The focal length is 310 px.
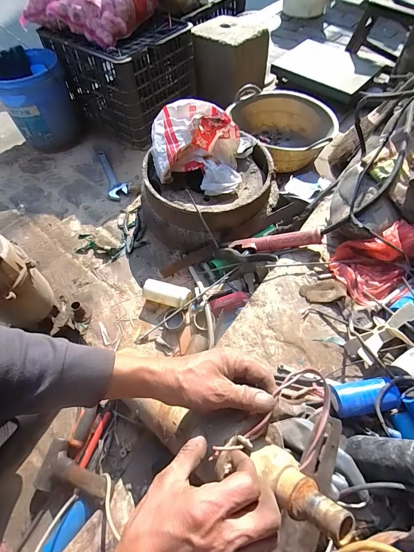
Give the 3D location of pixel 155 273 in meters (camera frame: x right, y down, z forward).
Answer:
(-0.149, -0.006, 0.896)

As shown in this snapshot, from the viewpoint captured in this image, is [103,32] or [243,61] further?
[243,61]

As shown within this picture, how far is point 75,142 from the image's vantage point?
51.80 inches

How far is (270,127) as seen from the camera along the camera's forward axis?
1.27m

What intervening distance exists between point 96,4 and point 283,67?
847 mm

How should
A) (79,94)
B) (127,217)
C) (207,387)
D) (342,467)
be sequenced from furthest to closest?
(79,94), (127,217), (342,467), (207,387)

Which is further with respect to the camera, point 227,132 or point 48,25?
point 48,25

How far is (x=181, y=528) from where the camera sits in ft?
0.79

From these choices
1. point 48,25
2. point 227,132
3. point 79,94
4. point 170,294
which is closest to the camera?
point 170,294

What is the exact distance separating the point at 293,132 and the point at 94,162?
0.81 metres

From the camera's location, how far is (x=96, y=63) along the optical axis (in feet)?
3.65

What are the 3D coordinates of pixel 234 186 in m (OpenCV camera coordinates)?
(0.080, -0.261, 0.890)

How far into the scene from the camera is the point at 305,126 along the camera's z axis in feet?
4.09

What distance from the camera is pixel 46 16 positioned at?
1.14 m

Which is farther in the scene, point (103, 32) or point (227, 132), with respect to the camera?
point (103, 32)

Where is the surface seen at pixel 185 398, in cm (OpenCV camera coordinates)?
(-2.2, 12.9, 32.2)

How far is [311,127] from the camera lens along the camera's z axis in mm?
1237

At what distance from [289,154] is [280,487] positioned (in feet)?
3.20

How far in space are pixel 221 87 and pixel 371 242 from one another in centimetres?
103.2

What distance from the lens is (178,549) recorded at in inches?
9.38

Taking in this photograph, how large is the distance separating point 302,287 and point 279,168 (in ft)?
1.94

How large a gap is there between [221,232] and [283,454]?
0.67 m

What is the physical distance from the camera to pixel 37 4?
3.842 feet
